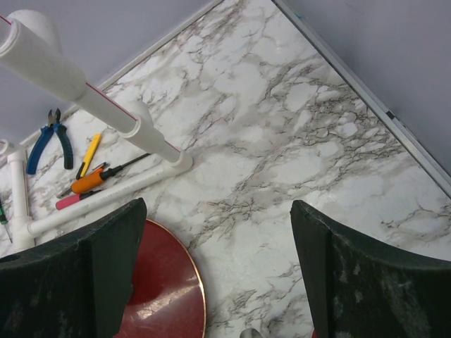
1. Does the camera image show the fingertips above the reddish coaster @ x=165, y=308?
yes
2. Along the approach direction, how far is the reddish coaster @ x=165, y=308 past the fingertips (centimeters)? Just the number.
3.5
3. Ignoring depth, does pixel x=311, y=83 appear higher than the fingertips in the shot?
yes
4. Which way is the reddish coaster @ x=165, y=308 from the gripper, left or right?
left
